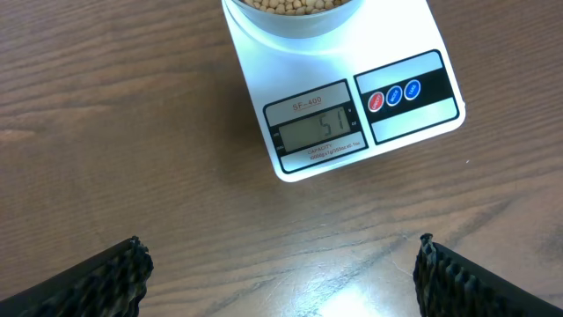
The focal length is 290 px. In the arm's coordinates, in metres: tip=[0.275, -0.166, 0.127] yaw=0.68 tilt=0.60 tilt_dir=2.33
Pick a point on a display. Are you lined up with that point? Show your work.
Display: at (318, 128)
Where the gripper would land if lowered vertically: (291, 225)
Error right in the picture: about 0.021 m
Error up in the picture: about 0.075 m
Picture right, in the arm's axes = (cos(yaw), sin(yaw)) = (cos(0.68), sin(0.68)) = (0.778, 0.629)
Picture up, in the arm's axes = (-sin(yaw), cos(yaw)) = (-0.629, 0.778)
Move = error right * picture right + error up * picture up = 0.021 * (0.778, 0.629) + 0.075 * (-0.629, 0.778) = (-0.031, 0.072) m
New position = tip + move = (0.275, -0.166) + (-0.031, 0.072) = (0.244, -0.094) m
Distance to move = sqrt((-0.031)^2 + 0.072^2) = 0.078 m
Lined up (within 0.02 m)? 0.078 >= 0.02, so no
